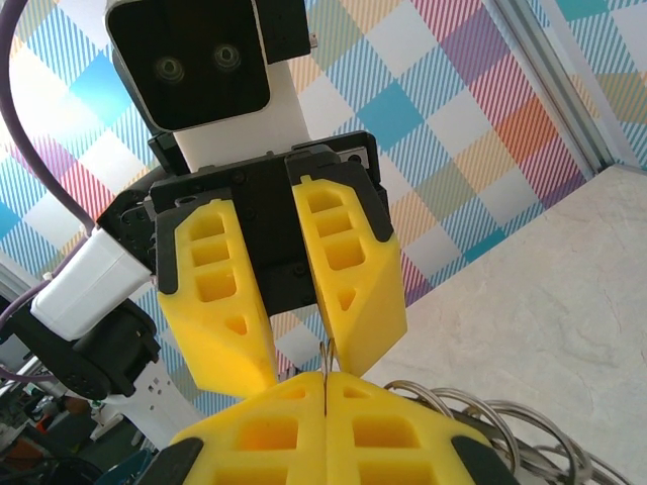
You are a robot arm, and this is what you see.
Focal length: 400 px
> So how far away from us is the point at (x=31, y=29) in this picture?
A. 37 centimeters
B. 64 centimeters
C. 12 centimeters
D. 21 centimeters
B.
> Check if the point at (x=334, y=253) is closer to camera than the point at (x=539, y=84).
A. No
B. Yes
B.
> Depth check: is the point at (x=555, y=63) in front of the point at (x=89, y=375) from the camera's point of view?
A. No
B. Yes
A.
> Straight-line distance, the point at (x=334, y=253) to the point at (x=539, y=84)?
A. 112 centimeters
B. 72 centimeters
B.
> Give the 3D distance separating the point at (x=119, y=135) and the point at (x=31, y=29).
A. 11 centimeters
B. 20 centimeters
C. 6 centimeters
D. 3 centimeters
B.
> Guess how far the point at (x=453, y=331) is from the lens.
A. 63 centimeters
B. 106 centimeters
A.
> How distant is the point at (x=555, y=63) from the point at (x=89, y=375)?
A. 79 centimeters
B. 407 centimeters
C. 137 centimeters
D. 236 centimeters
A.
